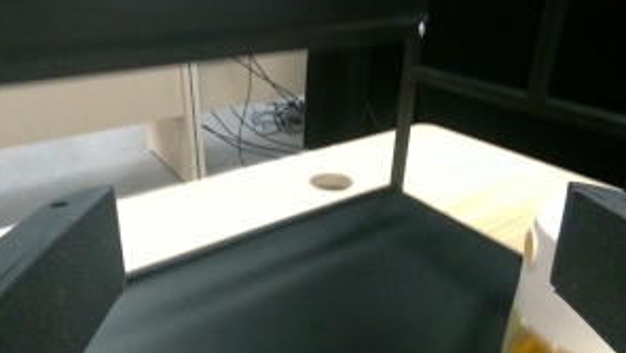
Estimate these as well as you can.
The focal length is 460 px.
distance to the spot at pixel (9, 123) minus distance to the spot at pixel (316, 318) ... 92.8 cm
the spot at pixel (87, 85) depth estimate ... 130.2 cm
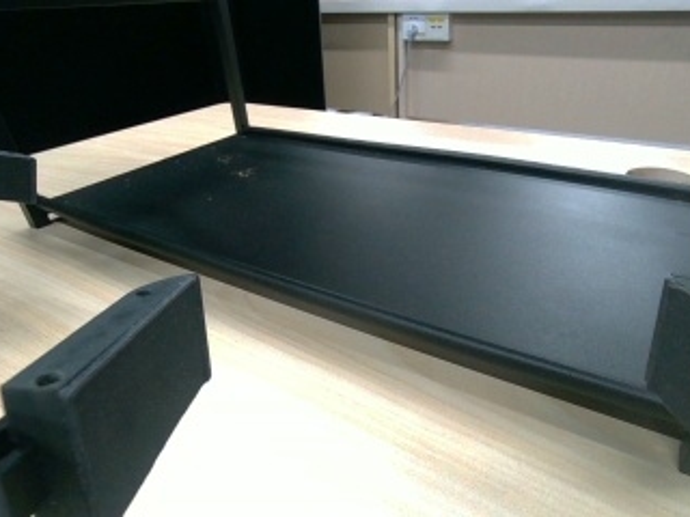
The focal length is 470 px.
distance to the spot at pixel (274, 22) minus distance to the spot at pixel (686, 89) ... 21.4 cm
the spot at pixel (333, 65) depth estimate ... 165.2 cm
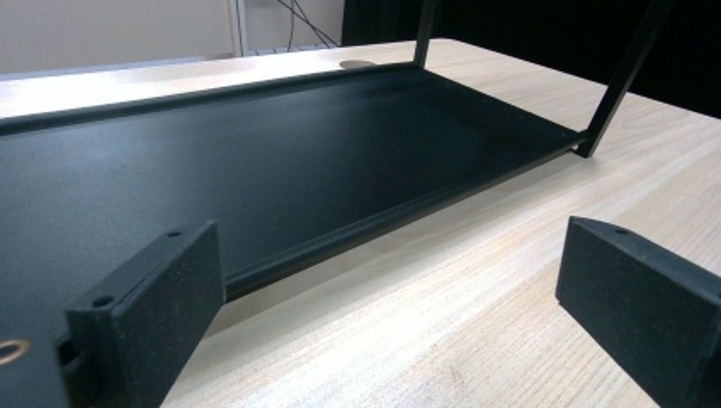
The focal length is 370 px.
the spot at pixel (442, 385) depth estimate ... 14.0 cm
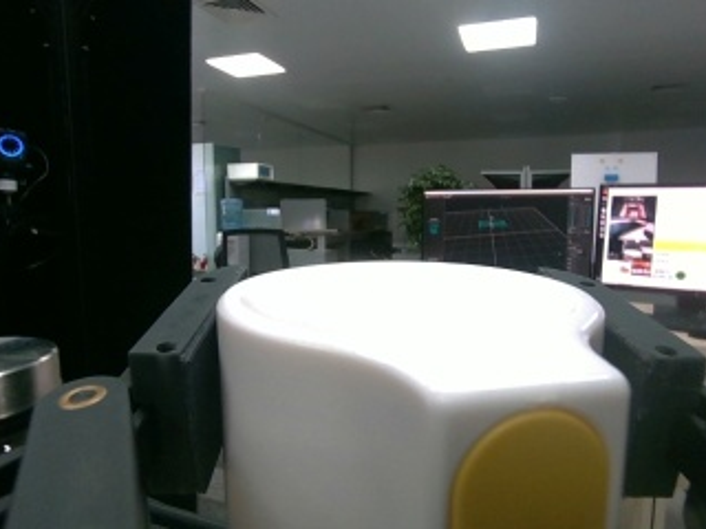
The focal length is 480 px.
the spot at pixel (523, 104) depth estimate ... 439.3 cm
